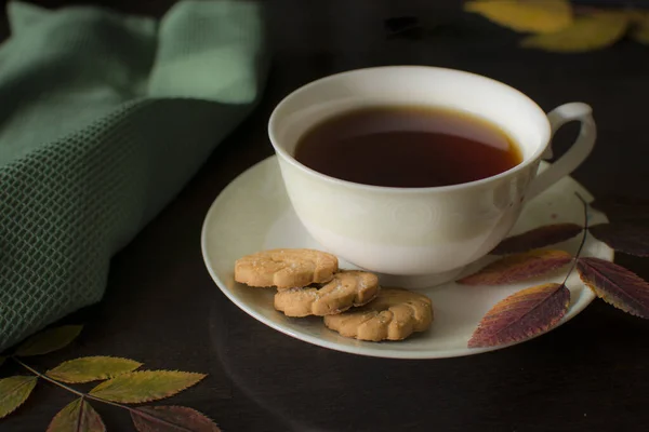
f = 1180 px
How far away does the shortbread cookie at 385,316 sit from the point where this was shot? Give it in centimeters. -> 39.3 centimeters.
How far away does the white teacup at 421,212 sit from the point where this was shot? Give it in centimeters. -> 39.6 centimeters.
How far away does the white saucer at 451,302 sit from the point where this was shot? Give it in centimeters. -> 41.7 centimeters.
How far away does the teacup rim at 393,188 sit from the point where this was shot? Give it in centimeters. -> 39.0 centimeters.
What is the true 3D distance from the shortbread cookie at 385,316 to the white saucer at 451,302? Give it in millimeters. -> 34 millimeters.
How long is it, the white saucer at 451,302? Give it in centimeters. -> 14.7 centimeters.
